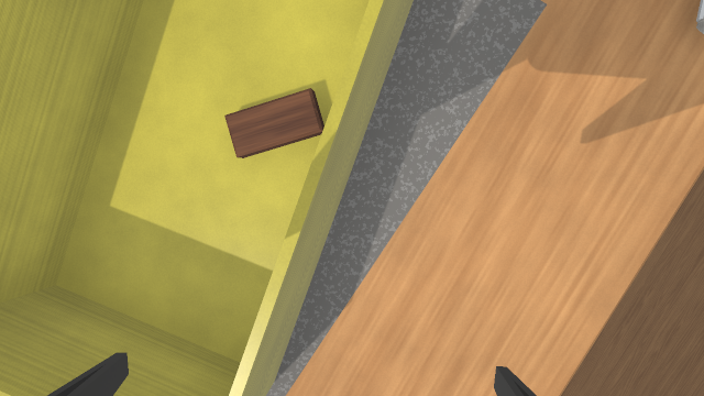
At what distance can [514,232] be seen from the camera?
23.0 cm

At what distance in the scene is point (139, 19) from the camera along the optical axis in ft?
0.79

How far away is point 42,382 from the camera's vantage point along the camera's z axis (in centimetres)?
17.8

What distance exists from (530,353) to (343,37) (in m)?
0.20

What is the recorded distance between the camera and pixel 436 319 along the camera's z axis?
23.7 centimetres

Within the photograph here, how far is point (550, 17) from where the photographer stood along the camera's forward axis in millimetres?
222

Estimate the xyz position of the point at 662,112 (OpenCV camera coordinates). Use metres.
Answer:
(0.161, -0.044, 0.218)

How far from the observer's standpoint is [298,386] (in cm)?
24.8

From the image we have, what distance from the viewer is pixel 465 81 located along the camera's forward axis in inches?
8.91

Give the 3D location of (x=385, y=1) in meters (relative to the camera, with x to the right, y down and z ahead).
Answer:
(0.012, -0.069, 0.147)

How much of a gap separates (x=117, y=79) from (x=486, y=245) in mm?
231

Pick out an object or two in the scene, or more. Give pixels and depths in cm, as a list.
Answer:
- block (275, 123): 22.3 cm
- bin (167, 184): 24.5 cm

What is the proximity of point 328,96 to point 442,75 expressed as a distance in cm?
6.3

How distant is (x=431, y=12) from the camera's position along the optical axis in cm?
22.6

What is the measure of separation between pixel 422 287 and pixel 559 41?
0.15m

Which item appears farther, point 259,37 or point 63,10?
point 259,37

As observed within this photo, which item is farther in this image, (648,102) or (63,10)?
(648,102)
